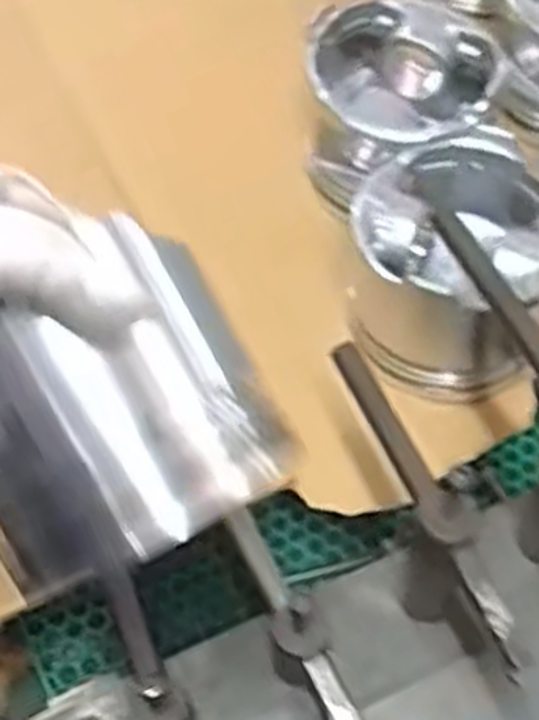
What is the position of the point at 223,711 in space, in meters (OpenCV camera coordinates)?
(-0.019, 0.143, 0.409)

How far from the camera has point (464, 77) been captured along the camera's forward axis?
580 millimetres

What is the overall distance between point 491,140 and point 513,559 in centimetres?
20.8

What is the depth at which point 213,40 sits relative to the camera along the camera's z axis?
0.759m

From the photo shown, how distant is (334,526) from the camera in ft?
1.939

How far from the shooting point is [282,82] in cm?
70.9

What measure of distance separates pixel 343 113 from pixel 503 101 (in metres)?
0.124

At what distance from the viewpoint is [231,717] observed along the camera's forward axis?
16.08 inches

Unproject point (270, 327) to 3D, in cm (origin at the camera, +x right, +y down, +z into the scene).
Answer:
(0.1, -1.7, 54.9)

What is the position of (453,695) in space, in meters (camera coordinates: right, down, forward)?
(0.075, 0.137, 0.403)

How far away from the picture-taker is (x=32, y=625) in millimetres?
557

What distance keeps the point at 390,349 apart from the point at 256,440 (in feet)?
0.784

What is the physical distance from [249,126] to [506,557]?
379 millimetres

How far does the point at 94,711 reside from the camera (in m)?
0.412

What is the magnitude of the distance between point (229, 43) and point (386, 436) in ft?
1.429

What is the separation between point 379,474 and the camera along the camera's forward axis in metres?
0.492

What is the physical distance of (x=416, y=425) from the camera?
20.62 inches

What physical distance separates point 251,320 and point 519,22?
0.220 meters
